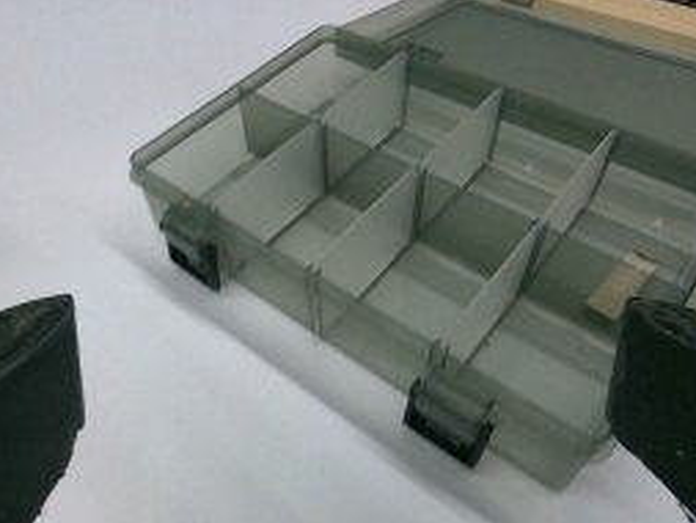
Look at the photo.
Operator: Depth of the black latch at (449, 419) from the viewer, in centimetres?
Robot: 18.3 cm.
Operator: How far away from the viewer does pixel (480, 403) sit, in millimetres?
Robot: 173 mm.
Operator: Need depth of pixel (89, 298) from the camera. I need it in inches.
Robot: 9.4 in.
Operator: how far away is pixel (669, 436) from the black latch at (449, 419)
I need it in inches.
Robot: 4.0 in.
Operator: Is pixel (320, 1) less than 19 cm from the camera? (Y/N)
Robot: N.
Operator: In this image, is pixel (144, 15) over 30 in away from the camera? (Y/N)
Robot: N.
